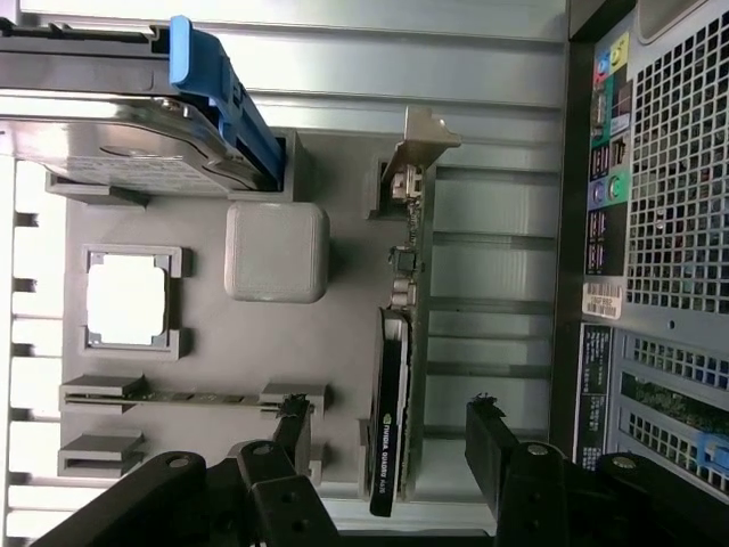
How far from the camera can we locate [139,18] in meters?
0.270

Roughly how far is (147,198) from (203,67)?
17.5 centimetres

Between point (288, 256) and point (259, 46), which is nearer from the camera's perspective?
point (288, 256)

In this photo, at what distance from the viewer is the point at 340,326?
26.9cm

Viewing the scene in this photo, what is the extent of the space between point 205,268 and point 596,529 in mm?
233

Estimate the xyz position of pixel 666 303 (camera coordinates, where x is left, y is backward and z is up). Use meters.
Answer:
(-0.129, -0.189, -0.010)

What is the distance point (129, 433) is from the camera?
0.266 m

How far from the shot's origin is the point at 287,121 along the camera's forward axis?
0.272 m

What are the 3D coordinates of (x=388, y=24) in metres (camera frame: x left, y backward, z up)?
(-0.016, -0.270, 0.154)

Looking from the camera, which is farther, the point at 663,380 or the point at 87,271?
the point at 87,271

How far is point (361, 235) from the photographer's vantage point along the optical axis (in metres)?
0.268

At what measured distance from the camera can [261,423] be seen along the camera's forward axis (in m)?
0.268

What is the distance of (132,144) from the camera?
0.478 ft

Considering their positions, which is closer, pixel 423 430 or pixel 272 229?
pixel 272 229

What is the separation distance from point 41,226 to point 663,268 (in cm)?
33.9

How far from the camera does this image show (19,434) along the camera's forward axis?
0.907 feet

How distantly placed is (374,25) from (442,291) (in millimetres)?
166

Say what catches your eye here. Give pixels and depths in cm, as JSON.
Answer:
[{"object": "blue clip", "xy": [216, 91], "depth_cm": 12.0}, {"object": "slim memory stick", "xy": [193, 398], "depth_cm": 25.7}, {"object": "hard drive", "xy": [115, 141], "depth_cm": 14.3}, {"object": "square processor chip", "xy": [127, 299], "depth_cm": 25.1}, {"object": "graphics card", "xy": [399, 342], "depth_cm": 19.4}]
